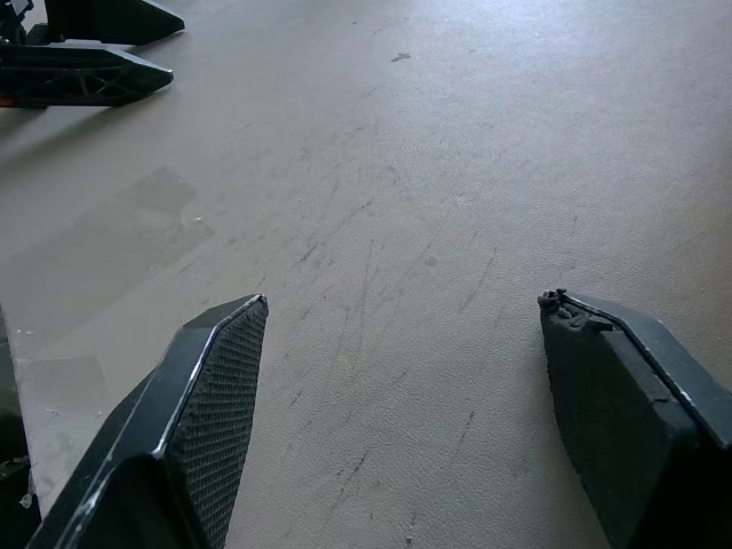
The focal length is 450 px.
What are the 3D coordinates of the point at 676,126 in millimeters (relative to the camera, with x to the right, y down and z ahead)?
(87, -41, 123)

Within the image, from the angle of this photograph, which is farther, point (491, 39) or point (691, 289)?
point (491, 39)

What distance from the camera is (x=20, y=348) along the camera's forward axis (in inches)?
5.81

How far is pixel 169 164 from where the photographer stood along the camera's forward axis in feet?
0.629

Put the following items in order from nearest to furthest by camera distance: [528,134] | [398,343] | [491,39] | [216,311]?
[216,311] < [398,343] < [528,134] < [491,39]

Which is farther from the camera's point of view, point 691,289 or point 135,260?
point 135,260

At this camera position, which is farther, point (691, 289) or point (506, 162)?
point (506, 162)

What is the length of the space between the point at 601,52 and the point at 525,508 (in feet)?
0.482

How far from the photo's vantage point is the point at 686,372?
6.3cm

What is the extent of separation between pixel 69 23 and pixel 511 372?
30.5cm

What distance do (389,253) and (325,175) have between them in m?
0.045

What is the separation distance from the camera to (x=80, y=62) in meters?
0.218

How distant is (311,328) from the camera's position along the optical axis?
118 millimetres

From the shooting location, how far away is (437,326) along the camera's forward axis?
0.360ft

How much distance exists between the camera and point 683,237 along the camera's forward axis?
104 mm

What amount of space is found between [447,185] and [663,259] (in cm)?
5.8

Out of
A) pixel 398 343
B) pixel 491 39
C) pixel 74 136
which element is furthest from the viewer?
pixel 74 136

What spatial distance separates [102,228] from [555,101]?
0.170m

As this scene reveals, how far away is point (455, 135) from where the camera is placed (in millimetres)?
146

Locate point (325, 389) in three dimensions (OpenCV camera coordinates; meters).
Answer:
(-0.008, 0.027, 0.107)

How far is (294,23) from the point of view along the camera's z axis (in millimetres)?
242

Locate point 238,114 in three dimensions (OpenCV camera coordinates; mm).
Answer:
(-54, -71, 200)

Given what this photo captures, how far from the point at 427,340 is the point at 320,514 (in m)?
0.044
